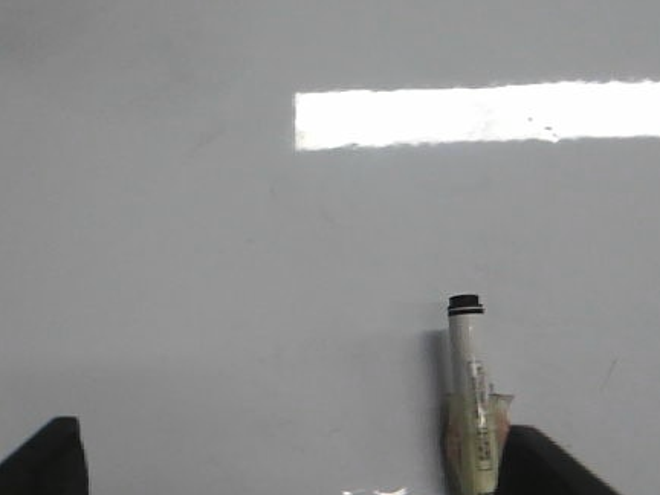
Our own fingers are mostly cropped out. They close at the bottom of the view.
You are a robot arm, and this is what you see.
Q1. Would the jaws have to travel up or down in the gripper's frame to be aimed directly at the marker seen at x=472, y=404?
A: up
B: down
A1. B

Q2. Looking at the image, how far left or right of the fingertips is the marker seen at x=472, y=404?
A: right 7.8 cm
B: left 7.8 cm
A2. A

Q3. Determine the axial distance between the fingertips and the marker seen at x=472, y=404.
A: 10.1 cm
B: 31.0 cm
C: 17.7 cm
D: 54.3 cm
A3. C

